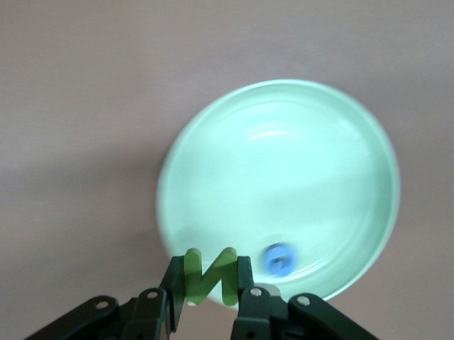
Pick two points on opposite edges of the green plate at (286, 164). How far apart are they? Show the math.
Real span ≈ 19.6 cm
Edges: (175, 143), (393, 225)
Apparent span = sqrt((393 - 175)^2 + (225 - 143)^2) = 233 px
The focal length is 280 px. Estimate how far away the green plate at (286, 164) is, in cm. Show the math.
Depth = focal length * real span / apparent span = 280 * 19.6 / 233 = 23.6 cm
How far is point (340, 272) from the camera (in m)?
0.25
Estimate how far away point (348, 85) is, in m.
0.24
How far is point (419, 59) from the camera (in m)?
0.24
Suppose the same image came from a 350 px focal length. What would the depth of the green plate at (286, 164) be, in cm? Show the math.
Depth = focal length * real span / apparent span = 350 * 19.6 / 233 = 29.4 cm
